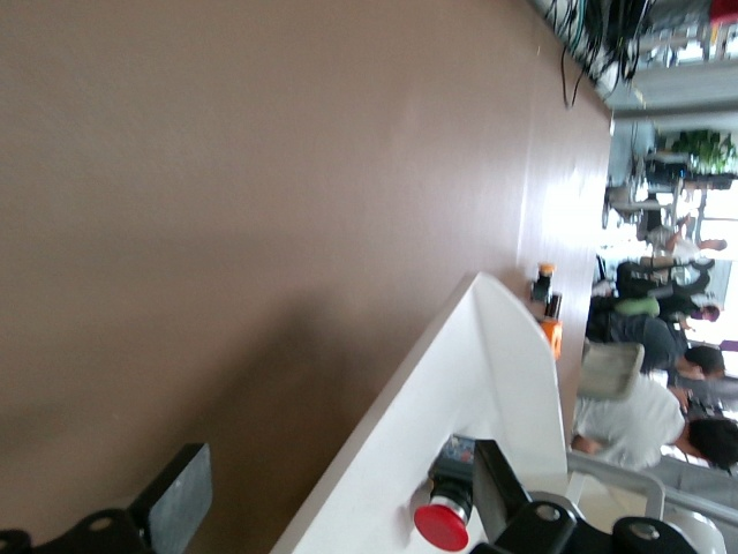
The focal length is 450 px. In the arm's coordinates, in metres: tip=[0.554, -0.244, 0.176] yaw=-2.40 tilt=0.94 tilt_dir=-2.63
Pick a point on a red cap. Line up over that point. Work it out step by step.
Red cap: pixel (439, 524)
Going straight down, the gripper lands at: (114, 339)
Error right in the picture ≈ 0.110 m
Error up in the picture ≈ -0.131 m
Picture right, in the arm's axes = (cos(yaw), sin(yaw)) = (cos(-2.40), sin(-2.40)) = (-0.737, -0.675)
Picture up, in the arm's axes = (-sin(yaw), cos(yaw)) = (0.675, -0.737)
Move = error right × picture right + error up × picture up = 0.110 × (-0.737, -0.675) + (-0.131) × (0.675, -0.737) = (-0.169, 0.022) m
New position = tip + move = (0.554, -0.244) + (-0.169, 0.022) = (0.385, -0.222) m
Length of the move = √((-0.169)² + 0.022²) = 0.170 m
Lined up to begin with (within 0.02 m)? 0.170 ≥ 0.02, so no
